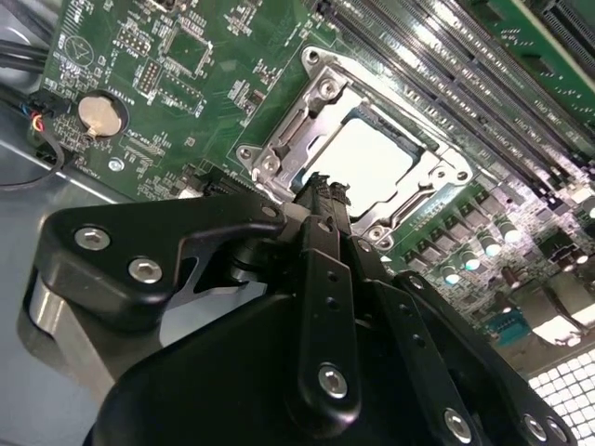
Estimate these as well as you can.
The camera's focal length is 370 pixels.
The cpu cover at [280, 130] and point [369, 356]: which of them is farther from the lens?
cpu cover at [280, 130]
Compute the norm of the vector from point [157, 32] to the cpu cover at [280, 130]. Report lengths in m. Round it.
0.07
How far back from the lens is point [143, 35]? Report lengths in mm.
156
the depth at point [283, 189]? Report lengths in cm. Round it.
19
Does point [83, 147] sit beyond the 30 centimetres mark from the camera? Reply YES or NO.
NO
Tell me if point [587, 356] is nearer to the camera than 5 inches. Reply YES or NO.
NO
